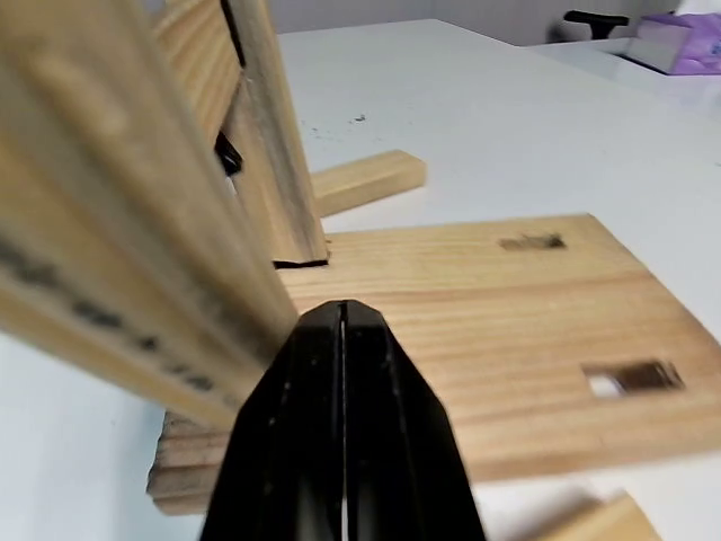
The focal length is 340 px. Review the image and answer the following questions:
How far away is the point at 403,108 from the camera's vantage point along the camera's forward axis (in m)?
0.399

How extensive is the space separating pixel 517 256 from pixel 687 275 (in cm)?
10.8

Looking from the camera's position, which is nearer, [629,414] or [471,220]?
[629,414]

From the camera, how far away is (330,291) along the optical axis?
0.585 ft

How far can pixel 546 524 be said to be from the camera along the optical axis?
11.4 centimetres

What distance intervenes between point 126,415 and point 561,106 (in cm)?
49.6

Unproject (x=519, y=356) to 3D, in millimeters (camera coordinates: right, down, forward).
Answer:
(71, 28, 145)

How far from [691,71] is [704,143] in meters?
0.275

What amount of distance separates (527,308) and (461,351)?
4.5 centimetres

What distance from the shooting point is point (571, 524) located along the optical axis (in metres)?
0.111

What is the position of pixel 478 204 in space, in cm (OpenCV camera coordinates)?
(9.5, -6.5, 26.0)

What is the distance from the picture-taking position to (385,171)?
25.5 cm

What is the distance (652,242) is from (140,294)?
0.286m

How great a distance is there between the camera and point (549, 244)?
19.9cm

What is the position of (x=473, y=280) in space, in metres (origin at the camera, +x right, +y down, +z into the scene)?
(0.063, -0.005, 0.178)

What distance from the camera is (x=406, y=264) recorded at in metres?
0.190

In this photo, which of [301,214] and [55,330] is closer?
[55,330]

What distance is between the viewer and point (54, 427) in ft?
0.483

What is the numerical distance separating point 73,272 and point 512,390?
0.141m

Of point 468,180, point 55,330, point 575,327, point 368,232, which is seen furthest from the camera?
point 468,180

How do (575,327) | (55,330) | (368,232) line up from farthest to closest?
(368,232) → (575,327) → (55,330)

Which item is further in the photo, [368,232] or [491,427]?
[368,232]

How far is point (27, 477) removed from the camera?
13.3 cm
